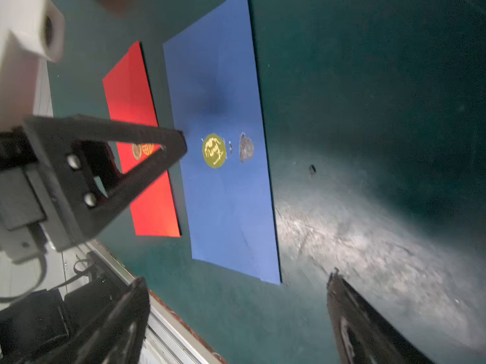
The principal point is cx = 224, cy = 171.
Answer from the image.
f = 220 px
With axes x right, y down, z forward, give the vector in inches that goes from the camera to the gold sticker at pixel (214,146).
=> (-0.7, -0.7, 8.0)
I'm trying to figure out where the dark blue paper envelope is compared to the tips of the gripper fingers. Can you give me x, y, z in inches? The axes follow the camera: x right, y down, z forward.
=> (-0.8, -5.8, 3.8)
